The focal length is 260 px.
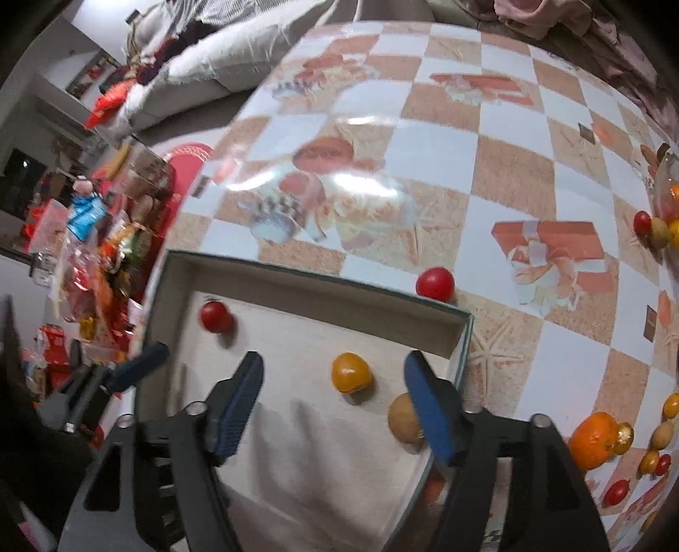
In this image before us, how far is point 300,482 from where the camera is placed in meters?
0.13

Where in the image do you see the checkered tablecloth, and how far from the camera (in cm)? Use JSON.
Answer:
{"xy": [509, 178], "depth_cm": 13.9}

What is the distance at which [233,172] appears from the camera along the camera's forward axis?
0.712 feet

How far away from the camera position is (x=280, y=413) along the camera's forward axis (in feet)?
0.49

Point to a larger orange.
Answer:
(593, 439)

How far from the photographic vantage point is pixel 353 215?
168 mm

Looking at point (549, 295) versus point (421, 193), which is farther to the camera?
point (421, 193)

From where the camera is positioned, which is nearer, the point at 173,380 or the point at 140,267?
the point at 173,380

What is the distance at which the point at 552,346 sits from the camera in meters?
0.11

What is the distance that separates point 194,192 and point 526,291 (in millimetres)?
298

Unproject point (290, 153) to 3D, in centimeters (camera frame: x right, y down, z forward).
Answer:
(-3.7, -11.7, 20.0)

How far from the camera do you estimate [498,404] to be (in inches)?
4.56

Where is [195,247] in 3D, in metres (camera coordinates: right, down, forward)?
(-0.124, -0.038, 0.210)

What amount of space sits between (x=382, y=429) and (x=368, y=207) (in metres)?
0.14

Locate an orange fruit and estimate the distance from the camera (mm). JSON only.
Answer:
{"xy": [351, 373], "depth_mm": 127}

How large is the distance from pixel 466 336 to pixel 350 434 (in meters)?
0.09

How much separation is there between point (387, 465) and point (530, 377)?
0.320ft

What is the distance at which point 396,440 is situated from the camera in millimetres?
127

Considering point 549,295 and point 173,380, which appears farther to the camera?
point 173,380

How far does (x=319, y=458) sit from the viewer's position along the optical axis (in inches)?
5.35
